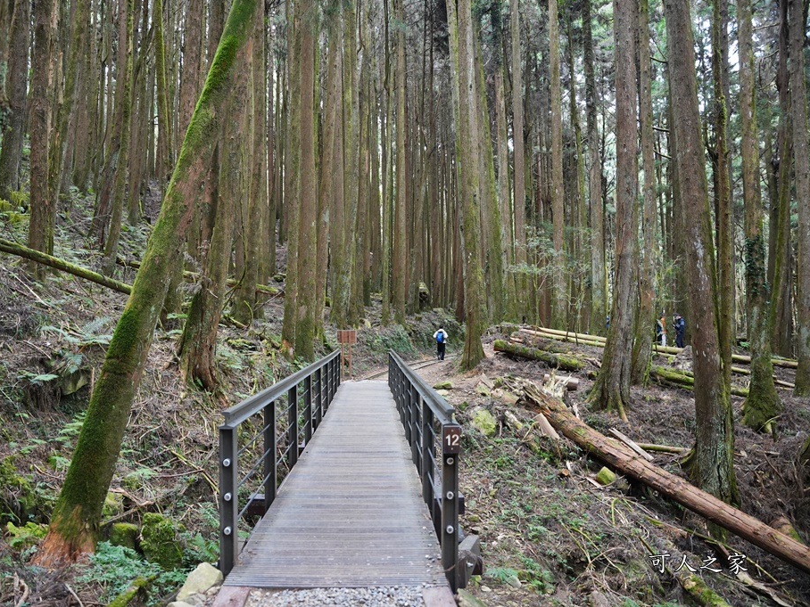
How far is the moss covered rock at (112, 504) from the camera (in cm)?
480.5
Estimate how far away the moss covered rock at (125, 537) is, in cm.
448.0
